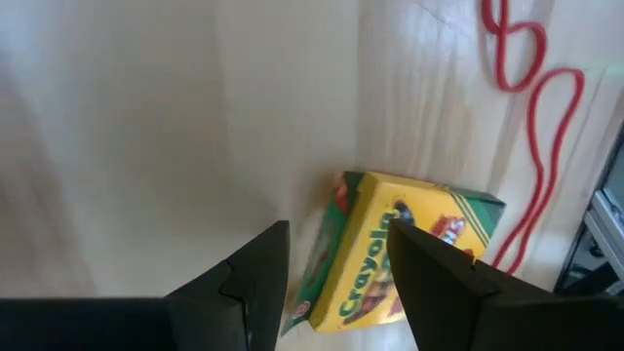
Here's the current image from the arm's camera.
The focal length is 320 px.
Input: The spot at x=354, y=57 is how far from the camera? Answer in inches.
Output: Around 4.0 inches.
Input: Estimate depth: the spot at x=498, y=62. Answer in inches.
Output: The spot at x=498, y=62 sits about 5.2 inches away.
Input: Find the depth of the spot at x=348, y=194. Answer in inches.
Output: 4.6 inches, roughly.
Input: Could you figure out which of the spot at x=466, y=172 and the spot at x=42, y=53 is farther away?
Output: The spot at x=466, y=172 sits farther back.
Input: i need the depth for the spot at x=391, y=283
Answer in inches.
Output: Roughly 5.2 inches from the viewpoint.
